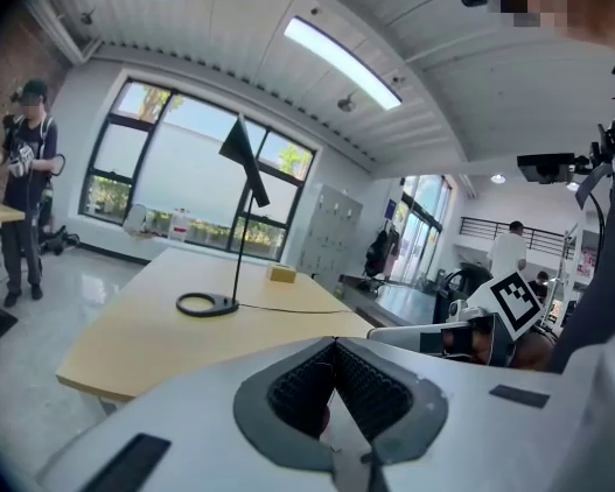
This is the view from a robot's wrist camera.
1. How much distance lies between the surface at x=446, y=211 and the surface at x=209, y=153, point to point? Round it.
7.2 m
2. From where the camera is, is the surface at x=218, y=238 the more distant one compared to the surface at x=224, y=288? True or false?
true
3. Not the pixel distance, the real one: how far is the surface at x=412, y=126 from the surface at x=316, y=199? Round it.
1.7 m
